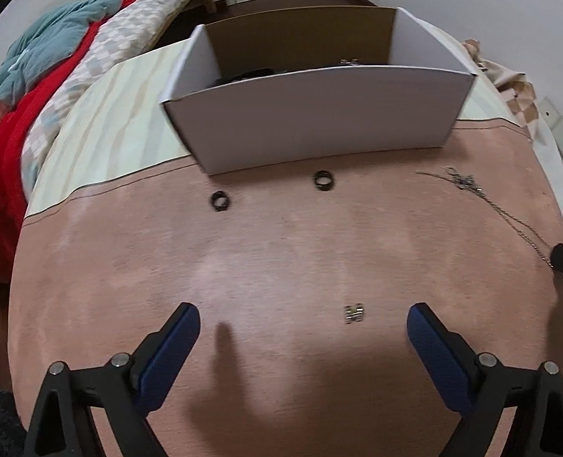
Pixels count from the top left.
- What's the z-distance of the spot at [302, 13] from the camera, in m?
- 0.16m, roughly.
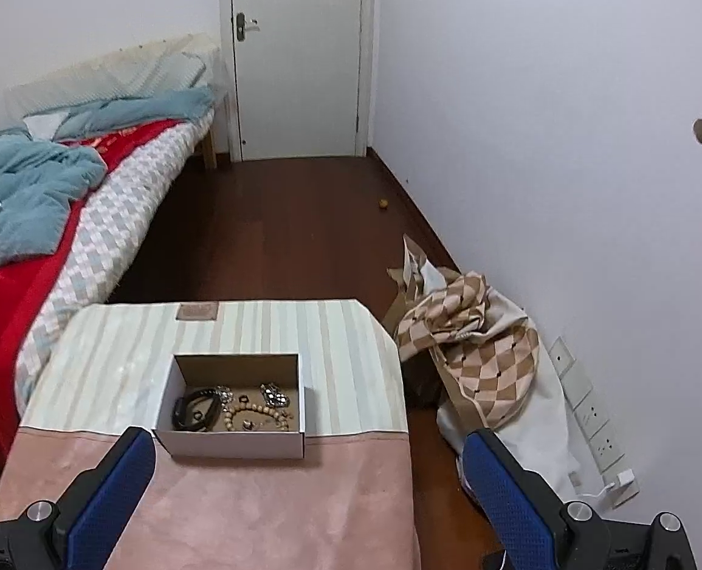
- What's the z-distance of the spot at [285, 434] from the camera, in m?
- 0.38m, roughly.
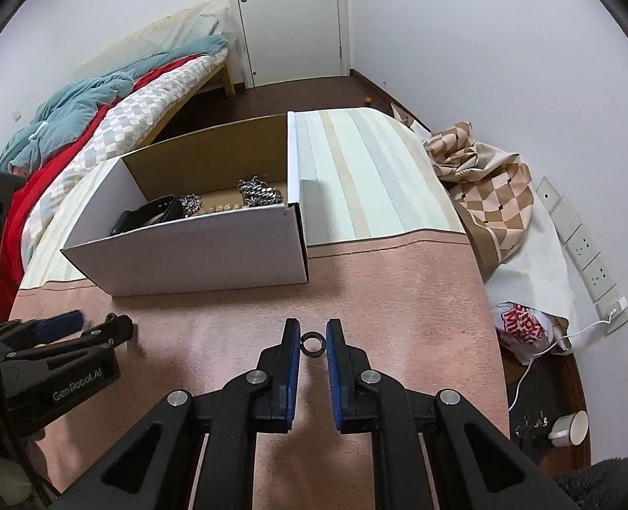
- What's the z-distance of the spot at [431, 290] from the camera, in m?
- 0.16m, roughly.
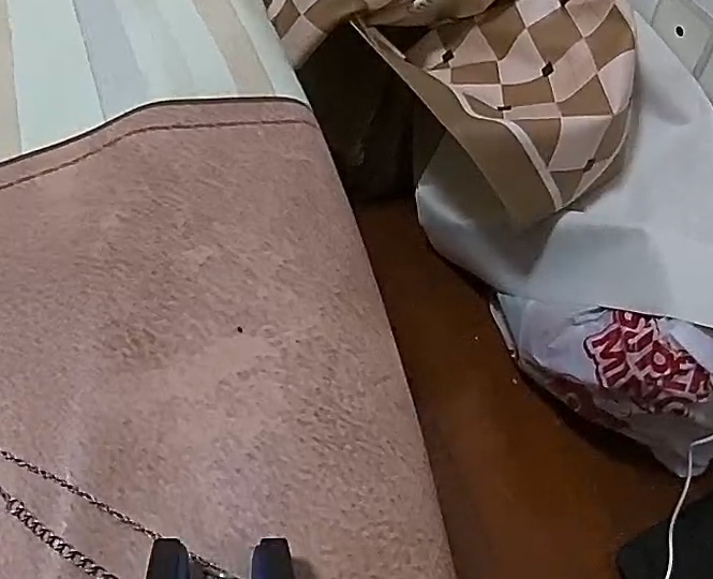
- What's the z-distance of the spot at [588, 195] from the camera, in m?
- 0.59m, roughly.
